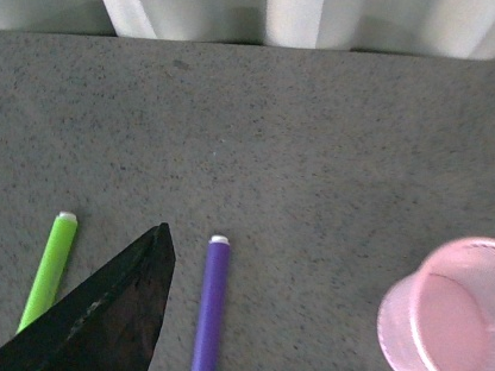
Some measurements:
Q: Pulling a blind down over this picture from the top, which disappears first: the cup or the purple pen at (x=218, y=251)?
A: The purple pen.
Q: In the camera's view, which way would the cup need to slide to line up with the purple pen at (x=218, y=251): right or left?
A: Left.
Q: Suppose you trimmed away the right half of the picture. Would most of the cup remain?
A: No.
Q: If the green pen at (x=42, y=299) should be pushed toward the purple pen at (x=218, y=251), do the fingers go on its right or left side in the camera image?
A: Left.
